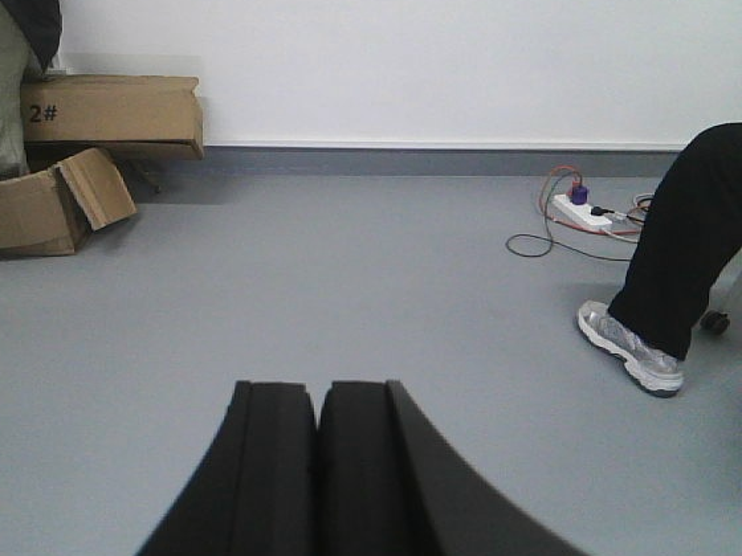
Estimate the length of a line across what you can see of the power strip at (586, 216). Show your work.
Physical size: about 20.9 cm
Opposite edges: (552, 199), (610, 228)
Size in pixels = sqrt((610 - 552)^2 + (228 - 199)^2) = 65 px
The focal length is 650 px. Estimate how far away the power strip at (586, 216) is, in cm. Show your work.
Distance from the camera = focal length * physical size / size in pixels = 650 * 20.9 / 65 = 209.0 cm
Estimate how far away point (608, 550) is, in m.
1.128
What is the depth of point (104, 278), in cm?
179.7
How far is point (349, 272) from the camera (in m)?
1.853
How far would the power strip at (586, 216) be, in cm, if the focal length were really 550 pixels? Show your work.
Distance from the camera = focal length * physical size / size in pixels = 550 * 20.9 / 65 = 176.8 cm
